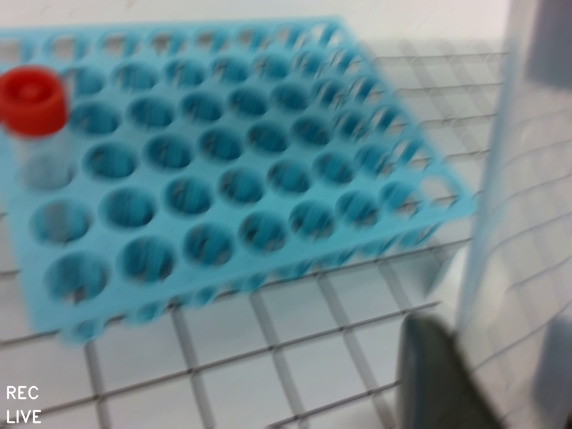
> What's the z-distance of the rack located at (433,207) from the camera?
35.7 cm
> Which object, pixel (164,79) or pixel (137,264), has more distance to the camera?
Pixel (164,79)
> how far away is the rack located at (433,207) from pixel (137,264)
19.0 cm
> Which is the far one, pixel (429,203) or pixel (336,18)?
Pixel (336,18)
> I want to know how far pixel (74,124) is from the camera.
33.3 cm
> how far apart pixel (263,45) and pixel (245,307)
22.7 cm
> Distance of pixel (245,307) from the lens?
33.1 cm
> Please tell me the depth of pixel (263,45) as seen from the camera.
44.5 cm
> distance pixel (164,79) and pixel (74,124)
6.8 cm
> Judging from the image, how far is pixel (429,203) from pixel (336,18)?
22.0 cm
